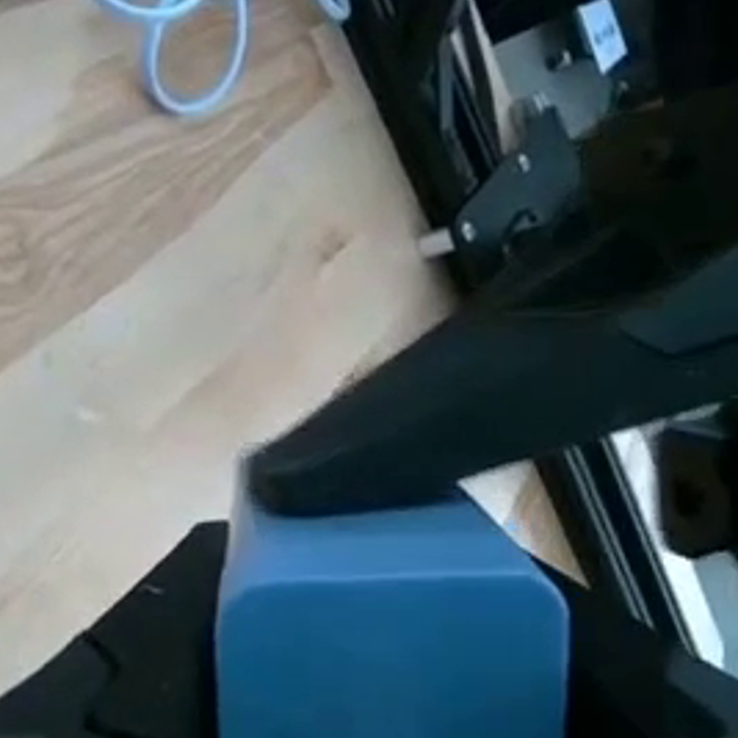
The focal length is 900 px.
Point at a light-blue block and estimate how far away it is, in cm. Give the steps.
Pixel: (391, 615)
Endpoints: (219, 700), (562, 700)
Size in the image = 562 − 219 = 343 px
True size ≈ 2.7 cm
Depth = focal length × true size ÷ size in the image = 900 × 2.7 ÷ 343 = 7.1 cm
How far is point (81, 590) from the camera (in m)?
0.26
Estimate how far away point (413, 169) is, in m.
0.47
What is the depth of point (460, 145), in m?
0.47
